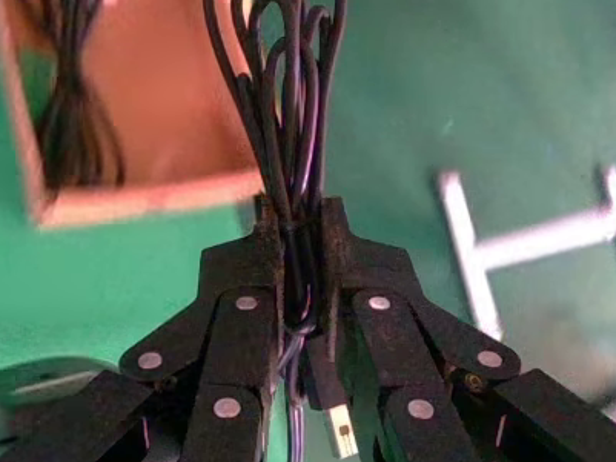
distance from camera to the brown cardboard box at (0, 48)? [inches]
The depth is 18.5 inches.
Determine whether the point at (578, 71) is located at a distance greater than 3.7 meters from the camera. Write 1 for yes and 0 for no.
0
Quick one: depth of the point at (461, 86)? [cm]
I'd say 223.3 centimeters.
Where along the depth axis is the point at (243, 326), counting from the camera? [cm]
The depth is 10.8 centimeters.
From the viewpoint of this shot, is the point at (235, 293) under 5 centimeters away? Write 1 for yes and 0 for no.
0
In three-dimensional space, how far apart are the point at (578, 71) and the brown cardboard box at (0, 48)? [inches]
About 105.5 inches apart.
